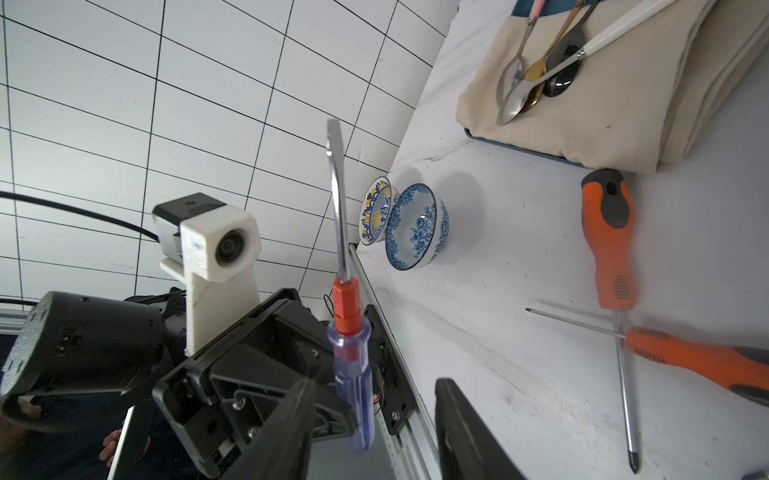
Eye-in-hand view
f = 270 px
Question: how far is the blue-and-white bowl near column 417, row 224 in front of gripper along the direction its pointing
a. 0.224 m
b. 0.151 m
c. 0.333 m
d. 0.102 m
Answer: c

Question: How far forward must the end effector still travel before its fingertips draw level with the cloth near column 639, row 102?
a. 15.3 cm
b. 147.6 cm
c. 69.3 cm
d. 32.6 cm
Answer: a

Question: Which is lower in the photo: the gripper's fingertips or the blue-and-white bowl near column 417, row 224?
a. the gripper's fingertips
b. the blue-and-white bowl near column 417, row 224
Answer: a

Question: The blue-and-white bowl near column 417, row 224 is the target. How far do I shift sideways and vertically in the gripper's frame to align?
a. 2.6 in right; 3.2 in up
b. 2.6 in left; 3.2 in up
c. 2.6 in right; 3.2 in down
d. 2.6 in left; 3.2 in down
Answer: c

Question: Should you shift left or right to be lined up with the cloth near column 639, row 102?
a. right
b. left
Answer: a

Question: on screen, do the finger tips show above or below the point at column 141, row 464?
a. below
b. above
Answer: b

